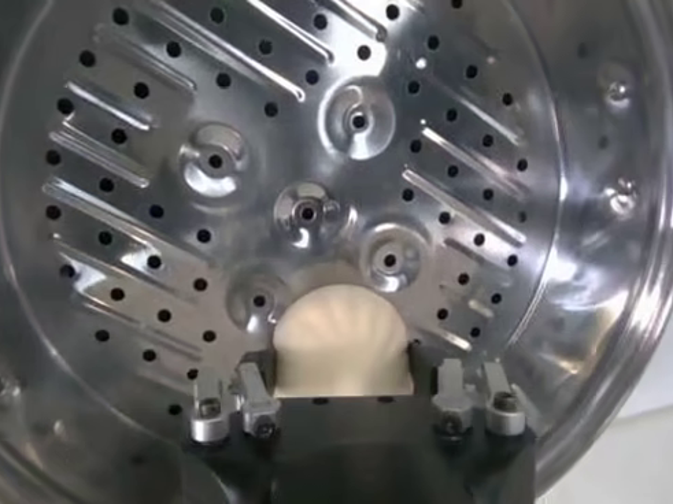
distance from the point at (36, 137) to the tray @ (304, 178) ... 11.7 cm.
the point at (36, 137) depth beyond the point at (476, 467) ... 6.2 cm.
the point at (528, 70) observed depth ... 22.5 cm.
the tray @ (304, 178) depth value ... 21.9 cm.
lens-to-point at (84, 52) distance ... 19.2 cm.
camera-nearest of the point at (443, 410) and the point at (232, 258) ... The point at (443, 410).
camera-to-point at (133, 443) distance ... 23.1 cm.
